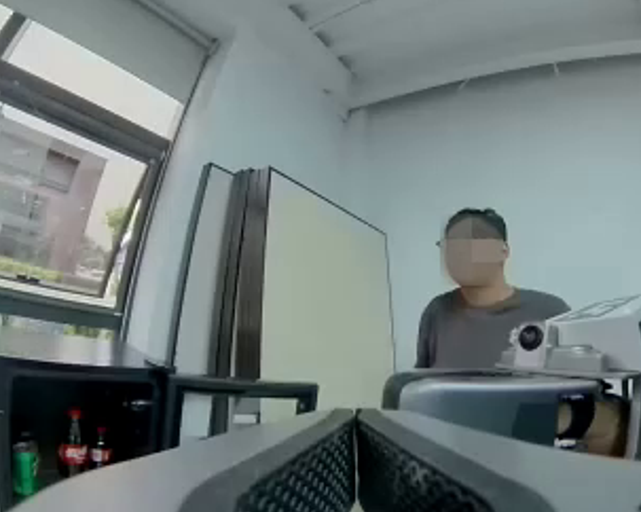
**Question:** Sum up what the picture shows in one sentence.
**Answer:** A person stands behind equipment in a light-walled room, with leaning panels, a window and a dark compartment holding drinks to the left.

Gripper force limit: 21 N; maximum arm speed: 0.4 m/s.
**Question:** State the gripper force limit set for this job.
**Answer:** The gripper force limit is 21 N.

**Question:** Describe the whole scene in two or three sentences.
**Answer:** A person in a dark grey shirt, with their face blurred out, stands near a pale wall behind some grey and white equipment. Large framed panels lean against the wall beside an open window, through which a building can be seen. At the lower left, a few drink bottles and a green container sit inside a dark, open compartment.

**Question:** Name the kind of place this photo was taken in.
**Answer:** An indoor room with a window

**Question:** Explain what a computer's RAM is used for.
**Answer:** RAM temporarily holds the data and programs that a computer is actively using so they can be accessed quickly.

**Question:** Work out how far the grey shirt near (479,322) is from the camera's viewpoint. In cm, please. Say it as you would aloud.
**Answer:** eighty-five centimetres

